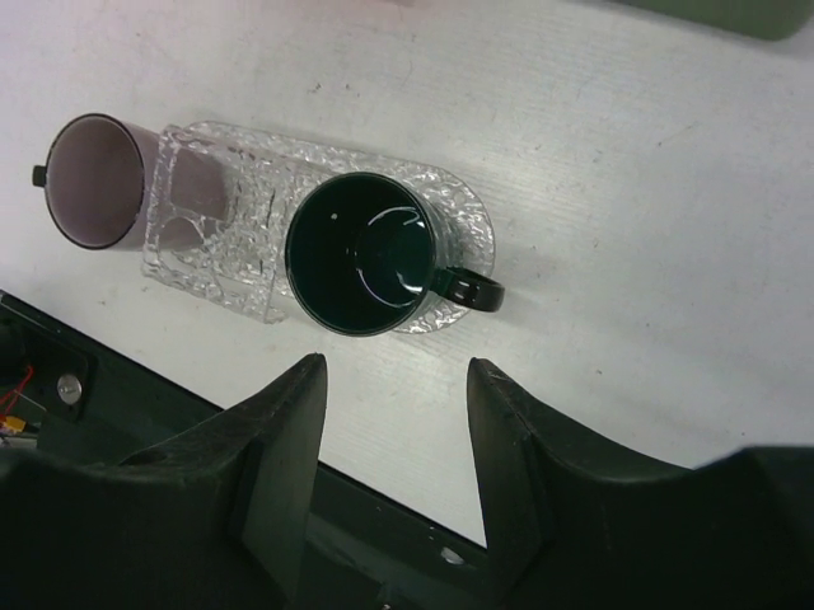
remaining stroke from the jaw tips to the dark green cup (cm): 17
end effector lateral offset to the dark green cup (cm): left 2
